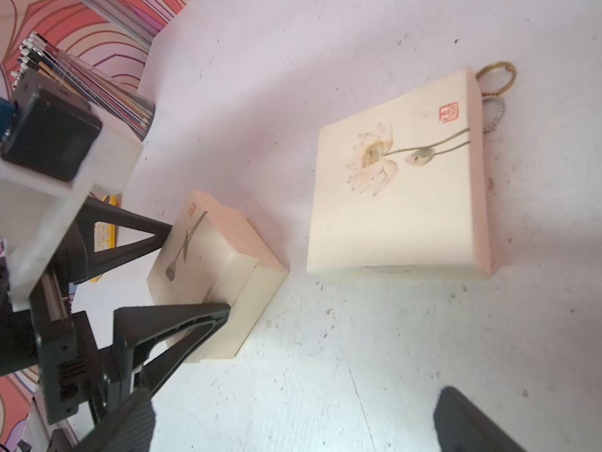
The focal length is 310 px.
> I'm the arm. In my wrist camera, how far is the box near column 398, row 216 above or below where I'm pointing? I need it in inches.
1.0 in up.
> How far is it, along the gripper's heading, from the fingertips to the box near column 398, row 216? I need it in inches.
About 3.1 in.
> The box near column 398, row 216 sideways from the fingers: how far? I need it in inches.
2.0 in to the right.
